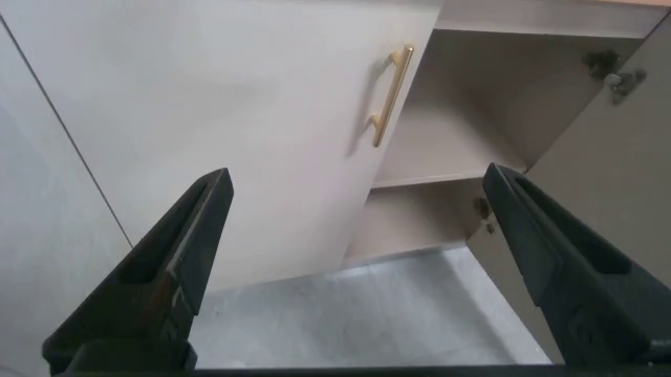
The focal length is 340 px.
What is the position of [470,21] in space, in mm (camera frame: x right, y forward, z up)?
(151, 376, 191)

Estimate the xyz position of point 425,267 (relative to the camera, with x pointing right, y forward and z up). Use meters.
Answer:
(0.268, 1.008, -0.221)

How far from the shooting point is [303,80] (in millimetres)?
365

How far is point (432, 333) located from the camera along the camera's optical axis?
0.891 metres

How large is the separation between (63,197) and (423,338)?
819 mm

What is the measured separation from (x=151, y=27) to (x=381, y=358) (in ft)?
2.671

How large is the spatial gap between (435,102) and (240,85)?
0.616 m

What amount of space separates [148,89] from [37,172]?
0.143 meters

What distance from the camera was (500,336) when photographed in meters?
0.925

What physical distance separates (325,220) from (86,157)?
1.243 ft

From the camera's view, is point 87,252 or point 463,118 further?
point 463,118

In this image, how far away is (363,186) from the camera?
0.580 meters

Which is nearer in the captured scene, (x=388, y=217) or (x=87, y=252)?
(x=87, y=252)

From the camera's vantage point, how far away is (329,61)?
355mm

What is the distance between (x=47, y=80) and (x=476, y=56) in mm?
851

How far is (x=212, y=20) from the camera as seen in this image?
0.287m

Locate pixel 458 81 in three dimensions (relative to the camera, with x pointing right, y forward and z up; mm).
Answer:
(331, 905, 298)

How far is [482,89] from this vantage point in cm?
83.0

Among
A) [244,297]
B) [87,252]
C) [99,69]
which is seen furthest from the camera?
[244,297]

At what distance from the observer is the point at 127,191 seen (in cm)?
42.4

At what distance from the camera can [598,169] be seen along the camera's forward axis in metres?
0.598

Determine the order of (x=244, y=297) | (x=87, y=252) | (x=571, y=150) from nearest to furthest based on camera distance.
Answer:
(x=87, y=252), (x=571, y=150), (x=244, y=297)
